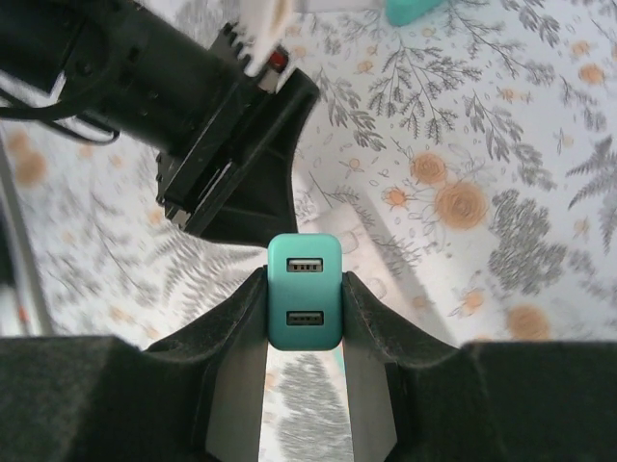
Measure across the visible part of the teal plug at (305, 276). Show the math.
True size ≈ 3.9 cm
Edge pixels: (305, 234), (305, 350)
Size in the image = 350 − 234 = 116 px
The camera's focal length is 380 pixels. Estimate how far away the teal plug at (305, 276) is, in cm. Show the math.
Distance from the camera = focal length × true size ÷ size in the image = 380 × 3.9 ÷ 116 = 12.8 cm
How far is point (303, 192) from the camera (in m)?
0.345
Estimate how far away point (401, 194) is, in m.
0.329
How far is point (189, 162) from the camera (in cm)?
17.8
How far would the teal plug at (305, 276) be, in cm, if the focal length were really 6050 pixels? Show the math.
Distance from the camera = focal length × true size ÷ size in the image = 6050 × 3.9 ÷ 116 = 203.4 cm
